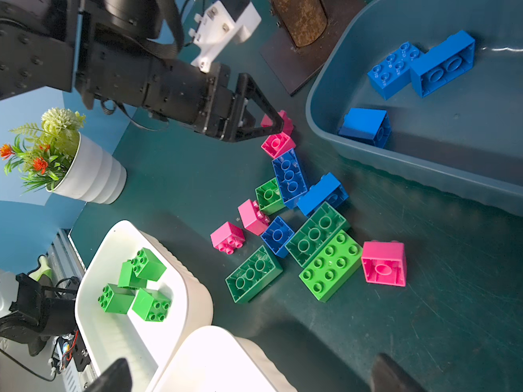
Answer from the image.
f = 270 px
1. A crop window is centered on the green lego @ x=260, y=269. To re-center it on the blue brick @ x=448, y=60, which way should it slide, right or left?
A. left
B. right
B
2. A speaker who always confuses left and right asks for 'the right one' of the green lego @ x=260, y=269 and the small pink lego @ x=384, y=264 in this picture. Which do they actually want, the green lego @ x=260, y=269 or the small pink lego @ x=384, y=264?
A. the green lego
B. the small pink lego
A
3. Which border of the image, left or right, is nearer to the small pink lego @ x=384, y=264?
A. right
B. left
A
